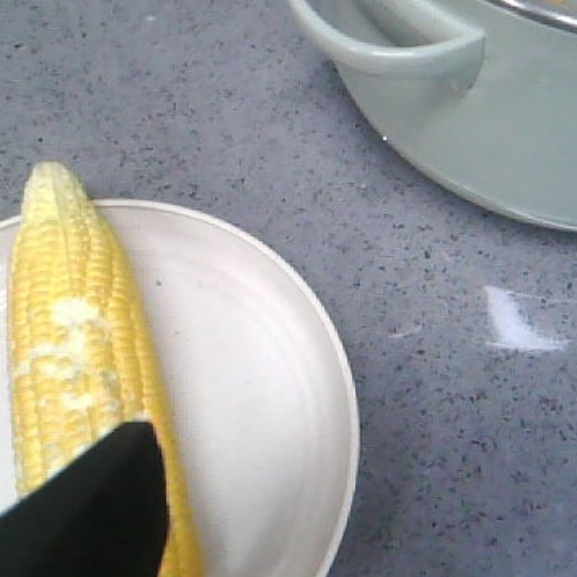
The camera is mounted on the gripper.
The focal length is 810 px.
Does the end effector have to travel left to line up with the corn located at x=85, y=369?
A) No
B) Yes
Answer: B
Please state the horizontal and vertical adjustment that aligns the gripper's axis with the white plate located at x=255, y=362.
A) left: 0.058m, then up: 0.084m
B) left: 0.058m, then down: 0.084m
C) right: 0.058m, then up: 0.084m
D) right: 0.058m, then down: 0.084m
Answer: B
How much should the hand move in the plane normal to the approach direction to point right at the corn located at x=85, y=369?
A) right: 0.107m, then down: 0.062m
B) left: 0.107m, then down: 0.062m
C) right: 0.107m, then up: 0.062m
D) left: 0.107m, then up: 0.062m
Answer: B
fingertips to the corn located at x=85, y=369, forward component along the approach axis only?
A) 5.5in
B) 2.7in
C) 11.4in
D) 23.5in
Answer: A
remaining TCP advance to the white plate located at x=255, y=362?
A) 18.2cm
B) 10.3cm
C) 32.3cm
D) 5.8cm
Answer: A
